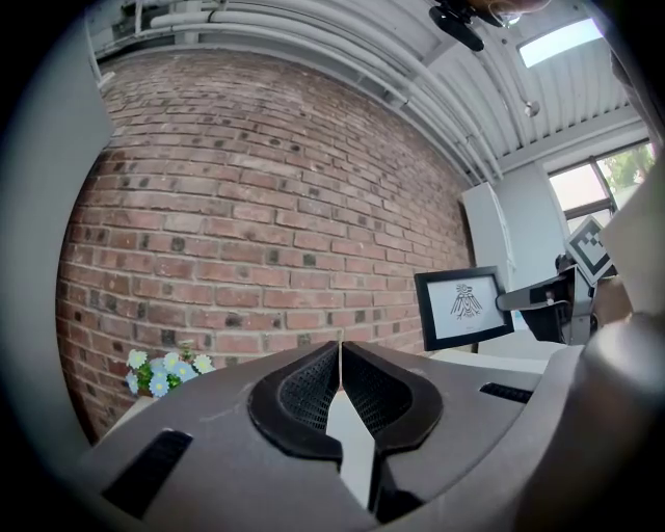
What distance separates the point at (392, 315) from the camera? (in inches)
22.5 inches.

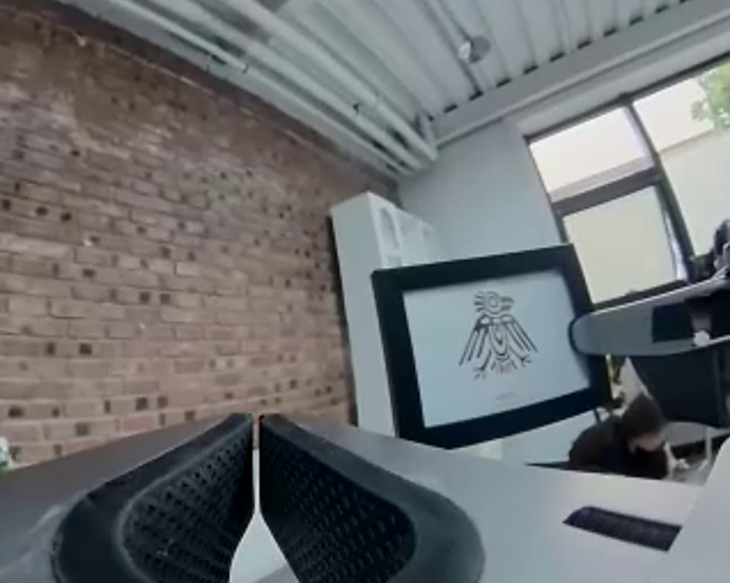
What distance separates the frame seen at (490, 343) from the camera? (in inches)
8.7 inches.

